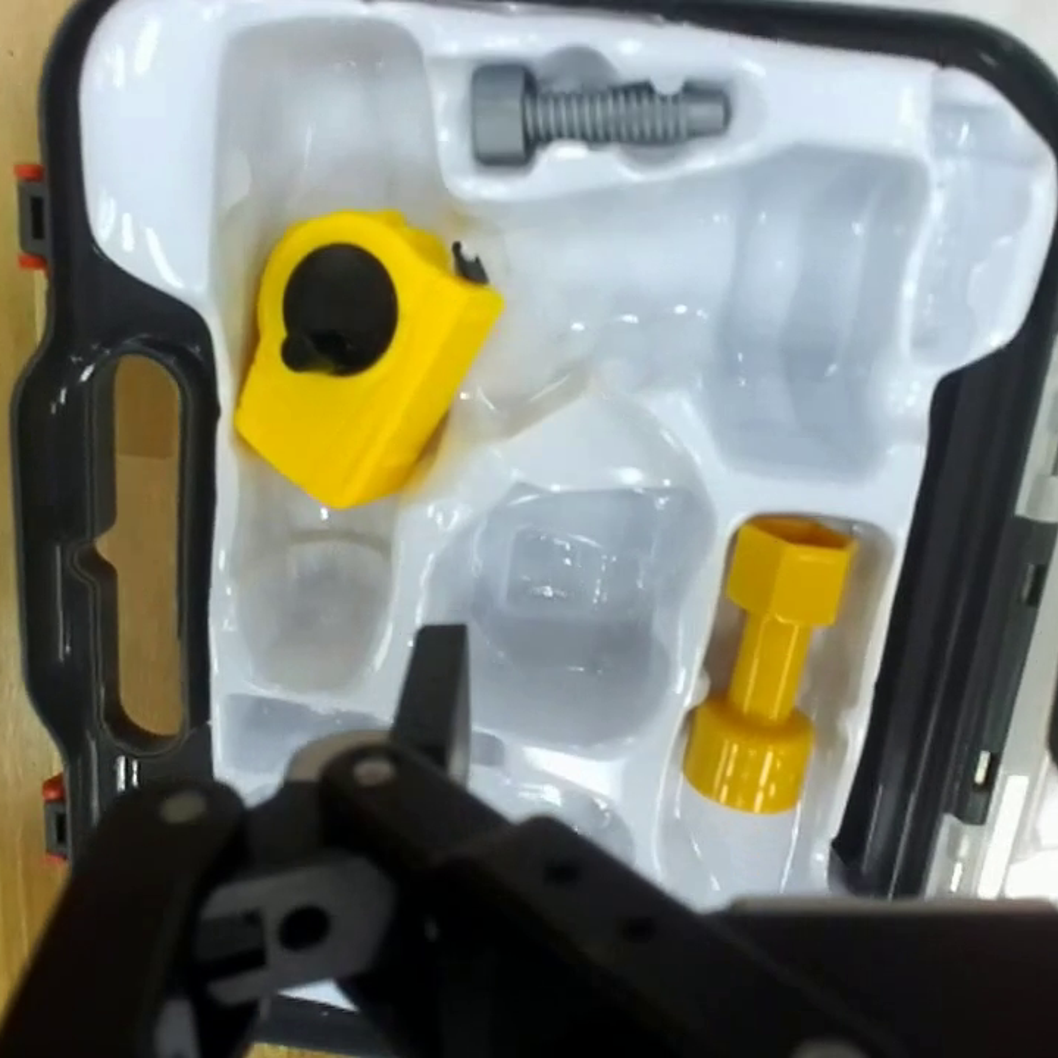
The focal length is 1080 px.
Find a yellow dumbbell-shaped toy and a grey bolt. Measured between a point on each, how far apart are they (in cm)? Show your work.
Yellow dumbbell-shaped toy: at (751, 732), depth ≈ 24.5 cm
Grey bolt: at (523, 115), depth ≈ 21.4 cm
Gap across the image ≈ 13.8 cm
Depth gap = 24.5 - 21.4 = 3.1 cm
Straight-line distance = √(gap across the image² + depth gap²) = √(13.8² + 3.1²) = 14.1 cm
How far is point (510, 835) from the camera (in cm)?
9.7
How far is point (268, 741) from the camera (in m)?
0.270
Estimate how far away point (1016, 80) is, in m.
0.207
